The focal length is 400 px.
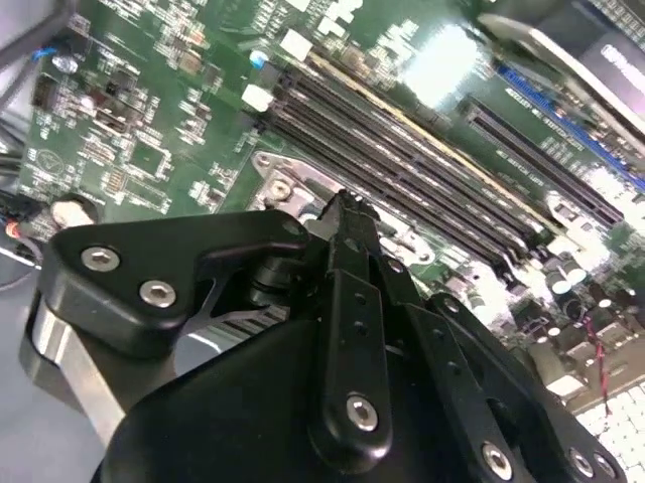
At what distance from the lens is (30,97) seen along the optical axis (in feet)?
0.598

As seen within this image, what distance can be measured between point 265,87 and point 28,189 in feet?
0.452

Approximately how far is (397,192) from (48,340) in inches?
5.72

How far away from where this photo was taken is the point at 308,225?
5.01 inches

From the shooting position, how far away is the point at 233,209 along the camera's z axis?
0.196m

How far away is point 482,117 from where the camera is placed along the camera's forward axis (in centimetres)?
15.5

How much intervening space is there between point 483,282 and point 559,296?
4.2cm

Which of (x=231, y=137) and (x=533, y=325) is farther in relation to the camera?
(x=533, y=325)

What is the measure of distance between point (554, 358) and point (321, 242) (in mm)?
175

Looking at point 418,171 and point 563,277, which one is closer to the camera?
point 418,171

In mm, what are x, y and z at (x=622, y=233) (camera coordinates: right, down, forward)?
(146, -3, 191)

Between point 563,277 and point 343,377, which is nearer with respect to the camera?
point 343,377

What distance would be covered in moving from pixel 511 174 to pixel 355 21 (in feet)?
0.307

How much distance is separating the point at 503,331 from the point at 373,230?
0.140 m

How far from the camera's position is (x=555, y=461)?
0.077 m

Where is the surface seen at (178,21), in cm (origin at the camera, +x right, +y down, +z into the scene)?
(-5.4, -8.3, 15.0)

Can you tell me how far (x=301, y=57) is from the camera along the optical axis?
136mm

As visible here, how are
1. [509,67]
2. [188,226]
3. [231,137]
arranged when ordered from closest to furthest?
[188,226] → [509,67] → [231,137]

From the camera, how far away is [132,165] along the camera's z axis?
0.185 metres

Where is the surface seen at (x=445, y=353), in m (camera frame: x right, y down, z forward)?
(0.027, 0.025, 0.086)

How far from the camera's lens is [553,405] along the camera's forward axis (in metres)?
0.091

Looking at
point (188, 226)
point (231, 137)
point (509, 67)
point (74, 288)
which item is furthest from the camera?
point (231, 137)

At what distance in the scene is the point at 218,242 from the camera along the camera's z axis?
0.090m
